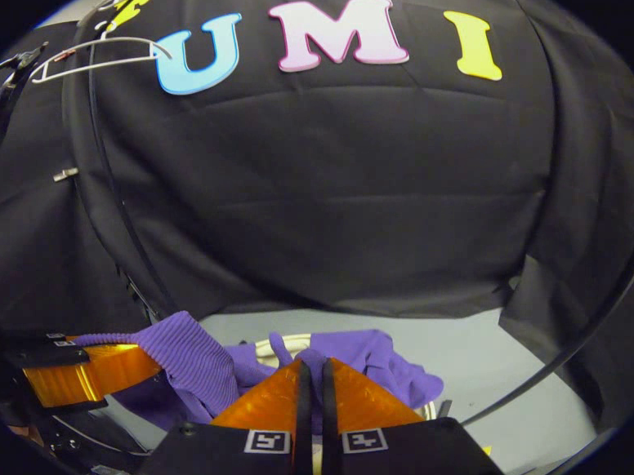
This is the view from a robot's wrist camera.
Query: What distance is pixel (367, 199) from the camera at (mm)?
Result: 760 millimetres.
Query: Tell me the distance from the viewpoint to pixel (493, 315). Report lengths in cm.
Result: 87.2 centimetres.
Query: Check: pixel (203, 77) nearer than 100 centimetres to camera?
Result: Yes.
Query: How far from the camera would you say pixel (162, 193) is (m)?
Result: 0.784 metres.
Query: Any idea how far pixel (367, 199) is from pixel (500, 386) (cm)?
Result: 88.7 centimetres.
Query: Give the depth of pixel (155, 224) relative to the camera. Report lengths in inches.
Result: 32.7 inches.
